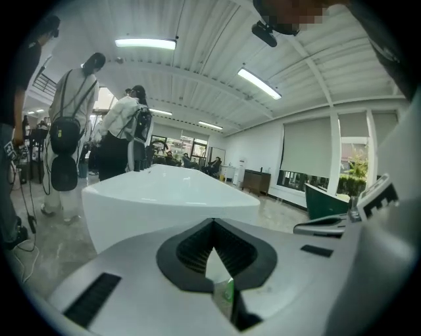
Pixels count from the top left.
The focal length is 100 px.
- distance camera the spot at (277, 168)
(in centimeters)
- 299.5 centimeters
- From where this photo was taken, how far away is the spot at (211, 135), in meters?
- 5.303 meters
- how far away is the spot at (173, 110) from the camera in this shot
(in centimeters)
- 385.3 centimeters
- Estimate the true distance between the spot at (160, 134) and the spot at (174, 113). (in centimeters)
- 130.0 centimeters
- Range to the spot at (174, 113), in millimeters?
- 4335 millimeters
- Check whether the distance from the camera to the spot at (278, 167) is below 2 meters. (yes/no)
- No
